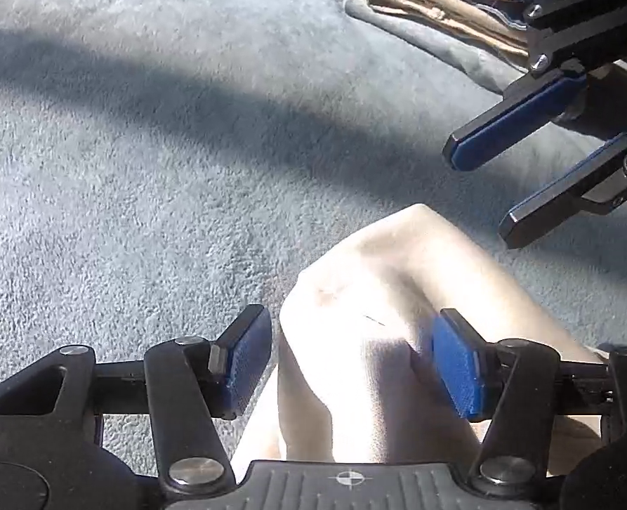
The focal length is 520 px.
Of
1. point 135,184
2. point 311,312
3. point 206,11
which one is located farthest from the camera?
point 206,11

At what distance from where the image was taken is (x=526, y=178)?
33.1 centimetres

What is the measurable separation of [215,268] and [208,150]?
0.081 m

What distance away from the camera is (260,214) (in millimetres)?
260

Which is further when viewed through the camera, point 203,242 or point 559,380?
point 203,242

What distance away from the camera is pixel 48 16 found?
1.103 ft

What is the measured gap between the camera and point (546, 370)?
0.089m

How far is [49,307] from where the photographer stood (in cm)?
20.0

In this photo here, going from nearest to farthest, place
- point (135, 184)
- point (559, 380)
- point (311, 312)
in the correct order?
point (559, 380) → point (311, 312) → point (135, 184)

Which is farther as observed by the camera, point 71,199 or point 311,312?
point 71,199

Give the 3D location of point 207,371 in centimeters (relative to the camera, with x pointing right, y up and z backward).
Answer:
(-2.1, -2.3, -10.0)

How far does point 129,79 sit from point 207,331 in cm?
18.3

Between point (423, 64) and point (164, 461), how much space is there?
40.0 centimetres

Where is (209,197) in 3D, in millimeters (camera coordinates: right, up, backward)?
(-52, 28, -257)

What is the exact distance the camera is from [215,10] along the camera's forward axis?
0.389 m

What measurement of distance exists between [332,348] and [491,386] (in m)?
0.051

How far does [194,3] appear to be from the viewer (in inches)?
15.39

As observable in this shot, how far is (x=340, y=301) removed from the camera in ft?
0.518

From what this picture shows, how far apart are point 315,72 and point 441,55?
0.130 meters

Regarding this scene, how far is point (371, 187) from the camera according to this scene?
0.290 meters

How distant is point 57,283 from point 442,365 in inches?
6.47

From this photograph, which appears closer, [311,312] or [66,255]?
[311,312]

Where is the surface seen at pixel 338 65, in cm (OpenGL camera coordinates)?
(1.7, 13.8, -36.9)
